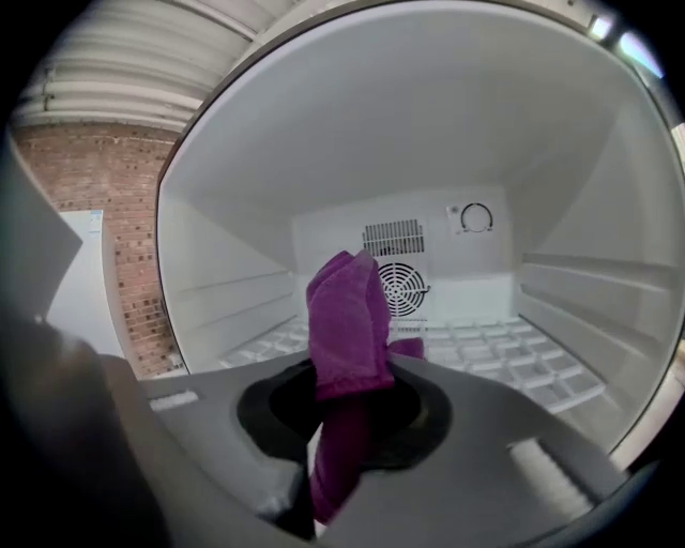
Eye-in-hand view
camera to the purple cloth at (348,332) distance pls
Tell me briefly. -> That's 85 mm.
What's the camera's distance to the spot at pixel (253,132)? Tell me briefly. -> Maybe 74 mm.
How far away from the viewer does the spot at pixel (469,362) sit? Tell me briefly. -> 111 mm.
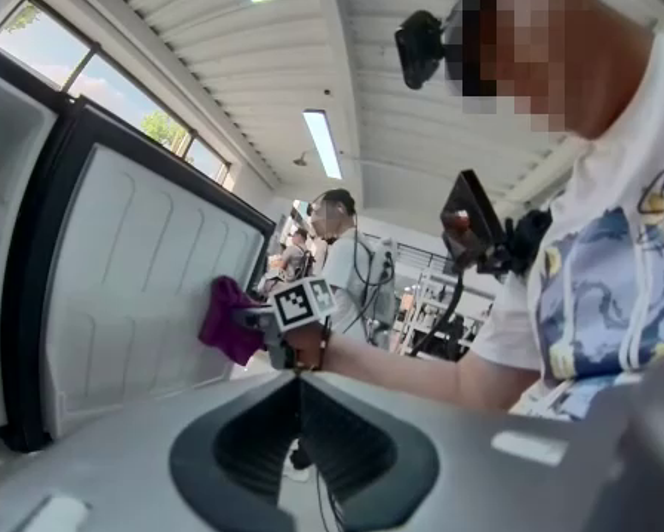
camera to the cloth at (227,314) distance pls
Tell me briefly. -> That's 386 mm.
What's the camera's distance to the spot at pixel (137,271)? Tell me briefly. -> Maybe 222 mm.
How far away from the viewer does the spot at pixel (175,417) sit? Tell me briefly. -> 56 mm.
